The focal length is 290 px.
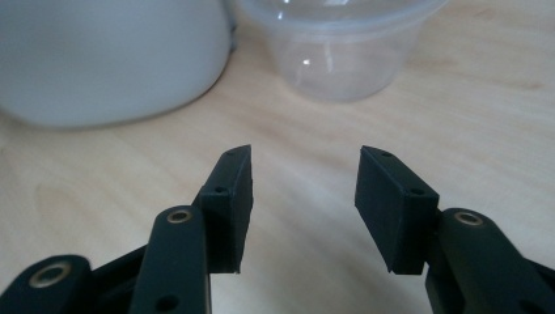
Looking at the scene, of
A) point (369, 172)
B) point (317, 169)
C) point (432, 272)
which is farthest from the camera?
point (317, 169)

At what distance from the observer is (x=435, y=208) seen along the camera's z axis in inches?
2.83

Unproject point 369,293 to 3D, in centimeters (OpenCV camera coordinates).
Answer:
(4.1, 6.1, 12.6)

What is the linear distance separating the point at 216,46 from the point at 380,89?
0.380 ft

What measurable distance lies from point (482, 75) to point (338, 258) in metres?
0.15

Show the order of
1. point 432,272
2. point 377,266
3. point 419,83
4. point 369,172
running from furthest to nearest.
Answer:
point 419,83 → point 377,266 → point 369,172 → point 432,272

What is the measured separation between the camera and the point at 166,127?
19.9cm

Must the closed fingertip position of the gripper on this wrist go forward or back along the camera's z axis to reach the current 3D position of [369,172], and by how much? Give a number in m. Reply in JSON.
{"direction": "back", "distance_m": 0.020}

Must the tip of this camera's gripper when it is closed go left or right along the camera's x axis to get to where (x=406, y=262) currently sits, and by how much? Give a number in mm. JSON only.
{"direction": "right", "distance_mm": 26}

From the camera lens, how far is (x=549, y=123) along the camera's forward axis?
15.6 centimetres

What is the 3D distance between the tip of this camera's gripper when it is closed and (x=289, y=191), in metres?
0.05

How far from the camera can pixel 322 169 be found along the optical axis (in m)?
0.16

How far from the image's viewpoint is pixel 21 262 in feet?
0.53

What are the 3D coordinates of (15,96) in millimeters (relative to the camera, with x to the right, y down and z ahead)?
(-169, -39, 182)

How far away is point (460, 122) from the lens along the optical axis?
0.17m

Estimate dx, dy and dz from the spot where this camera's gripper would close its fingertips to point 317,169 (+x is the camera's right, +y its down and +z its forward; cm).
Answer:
(1.4, 0.1, 5.0)

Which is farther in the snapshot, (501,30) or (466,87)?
(501,30)

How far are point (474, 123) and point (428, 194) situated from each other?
0.12 meters

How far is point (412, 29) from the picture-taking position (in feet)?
0.70

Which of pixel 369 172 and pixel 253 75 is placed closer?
pixel 369 172

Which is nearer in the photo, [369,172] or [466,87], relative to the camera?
[369,172]

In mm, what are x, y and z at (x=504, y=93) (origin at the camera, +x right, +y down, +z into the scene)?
(138, -38, 171)

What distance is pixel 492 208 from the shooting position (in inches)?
5.38

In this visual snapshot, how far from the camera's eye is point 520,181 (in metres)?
0.14

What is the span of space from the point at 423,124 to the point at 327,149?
0.06 m

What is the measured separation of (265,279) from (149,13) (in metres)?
0.15

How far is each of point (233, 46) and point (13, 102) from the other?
0.513 ft
